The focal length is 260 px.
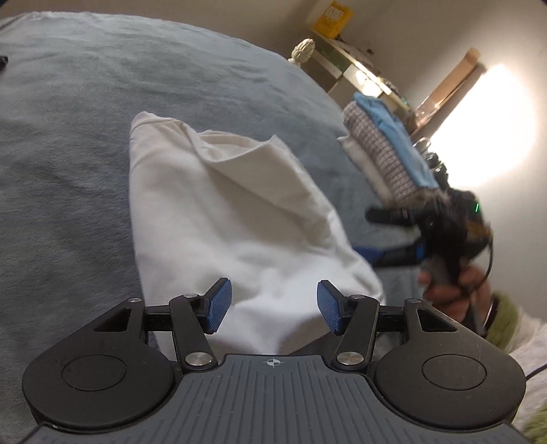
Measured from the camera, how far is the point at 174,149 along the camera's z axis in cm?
23.1

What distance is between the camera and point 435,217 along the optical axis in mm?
225

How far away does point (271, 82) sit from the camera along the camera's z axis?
0.616 meters

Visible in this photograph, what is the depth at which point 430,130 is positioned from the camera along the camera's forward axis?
4.363 ft

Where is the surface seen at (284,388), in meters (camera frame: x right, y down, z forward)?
(0.002, 0.039, 0.049)

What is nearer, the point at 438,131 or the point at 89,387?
the point at 89,387

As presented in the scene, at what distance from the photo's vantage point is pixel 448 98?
118.3 centimetres

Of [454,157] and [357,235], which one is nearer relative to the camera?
[357,235]

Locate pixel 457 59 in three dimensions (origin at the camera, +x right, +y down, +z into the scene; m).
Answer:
(1.224, -1.074, 1.095)

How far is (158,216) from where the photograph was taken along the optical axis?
192 mm

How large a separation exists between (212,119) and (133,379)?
0.386 metres

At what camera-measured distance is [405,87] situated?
55.24 inches

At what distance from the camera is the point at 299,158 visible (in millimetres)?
442

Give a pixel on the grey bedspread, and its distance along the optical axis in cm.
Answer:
(68, 136), 20.5 cm

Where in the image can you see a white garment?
(222,211)

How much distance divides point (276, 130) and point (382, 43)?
170.2 centimetres

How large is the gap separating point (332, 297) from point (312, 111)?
64.1 cm

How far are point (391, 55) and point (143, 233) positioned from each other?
6.441 feet

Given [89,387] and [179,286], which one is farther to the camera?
[179,286]
